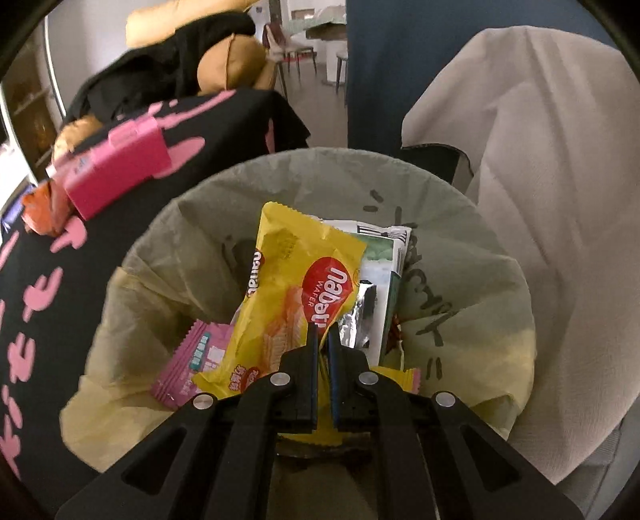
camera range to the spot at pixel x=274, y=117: 34.2 centimetres
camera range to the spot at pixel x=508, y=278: 9.5 centimetres
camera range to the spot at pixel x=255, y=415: 6.2 centimetres
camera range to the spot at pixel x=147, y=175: 18.0 centimetres
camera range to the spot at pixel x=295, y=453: 9.0 centimetres
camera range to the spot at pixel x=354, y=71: 23.9 centimetres
